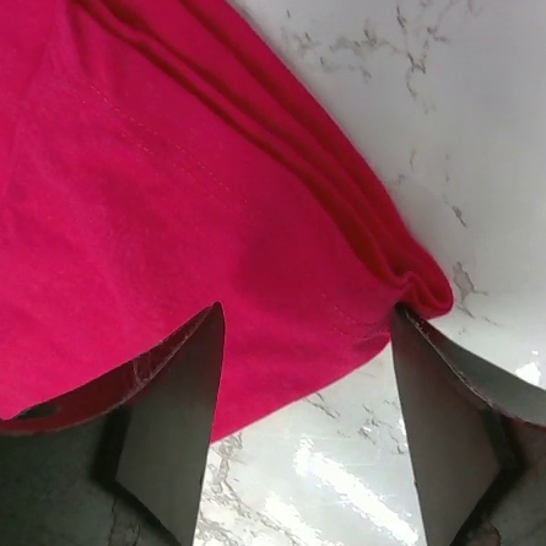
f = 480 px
Operator: Is the part of the red cloth @ (131, 168) lost if only the right half of the frame is kept?
Robot: yes
Operator: If I poke the marble @ (520, 98) on its left side, will it slide toward the centre of the photo?
Robot: no
Operator: To extend this photo's scene beyond the gripper, continuing away from the marble @ (520, 98), should I add canvas on the right or left edge?
Robot: left
